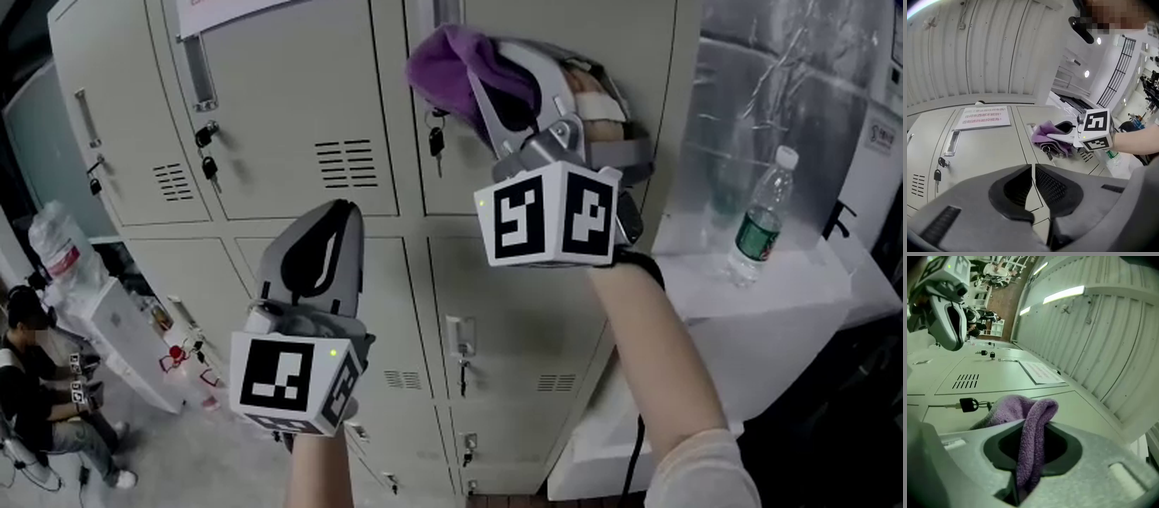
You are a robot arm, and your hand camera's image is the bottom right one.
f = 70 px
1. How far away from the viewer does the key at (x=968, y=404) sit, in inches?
3.3 inches.
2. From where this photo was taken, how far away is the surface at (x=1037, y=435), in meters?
0.076 meters.
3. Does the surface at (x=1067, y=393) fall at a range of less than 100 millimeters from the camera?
No.
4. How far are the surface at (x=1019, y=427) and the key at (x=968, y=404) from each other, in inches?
3.0 inches.
